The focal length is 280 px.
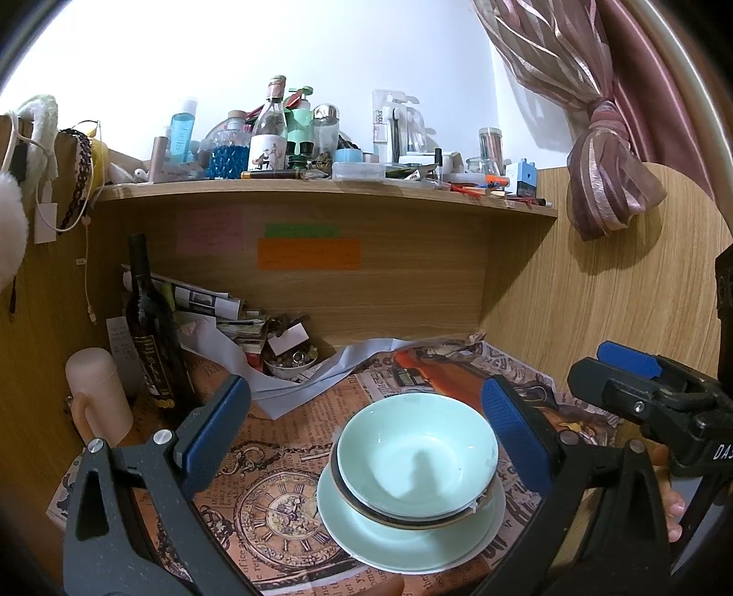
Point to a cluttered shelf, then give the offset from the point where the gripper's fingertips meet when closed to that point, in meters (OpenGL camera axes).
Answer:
[321,193], offset (-0.055, 0.161, -0.200)

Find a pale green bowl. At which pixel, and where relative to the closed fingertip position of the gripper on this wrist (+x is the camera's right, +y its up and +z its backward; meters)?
(417, 459), offset (0.053, -0.135, -0.122)

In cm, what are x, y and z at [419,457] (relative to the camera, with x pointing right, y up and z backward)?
(5.6, -16.8, -25.4)

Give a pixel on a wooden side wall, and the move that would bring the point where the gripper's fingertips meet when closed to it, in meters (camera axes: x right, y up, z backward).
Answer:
(596, 284), offset (0.370, 0.051, -0.210)

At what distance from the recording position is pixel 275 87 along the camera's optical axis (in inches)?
11.77

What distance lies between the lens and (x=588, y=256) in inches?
13.94

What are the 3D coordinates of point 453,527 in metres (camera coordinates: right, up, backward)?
(0.084, -0.224, -0.191)

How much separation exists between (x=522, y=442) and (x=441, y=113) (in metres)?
0.675

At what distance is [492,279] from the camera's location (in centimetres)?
61.8

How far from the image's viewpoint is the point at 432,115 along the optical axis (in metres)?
0.536

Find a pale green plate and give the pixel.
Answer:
[408,546]

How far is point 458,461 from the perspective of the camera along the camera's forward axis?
0.236 m

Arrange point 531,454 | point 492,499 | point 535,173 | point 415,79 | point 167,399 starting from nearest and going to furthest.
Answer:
point 531,454
point 492,499
point 167,399
point 535,173
point 415,79

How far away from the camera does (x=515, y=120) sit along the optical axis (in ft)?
1.700

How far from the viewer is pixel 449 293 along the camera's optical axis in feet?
2.095

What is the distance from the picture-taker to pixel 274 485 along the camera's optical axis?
255 millimetres

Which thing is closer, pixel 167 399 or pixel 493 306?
pixel 167 399

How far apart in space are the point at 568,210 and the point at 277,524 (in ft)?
1.783

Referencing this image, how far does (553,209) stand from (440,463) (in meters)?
0.447

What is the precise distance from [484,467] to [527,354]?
380mm

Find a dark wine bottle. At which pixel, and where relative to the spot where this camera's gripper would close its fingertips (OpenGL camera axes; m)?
[151,330], offset (-0.275, -0.011, -0.152)

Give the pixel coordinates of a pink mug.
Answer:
(99, 394)

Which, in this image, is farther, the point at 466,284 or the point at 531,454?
the point at 466,284
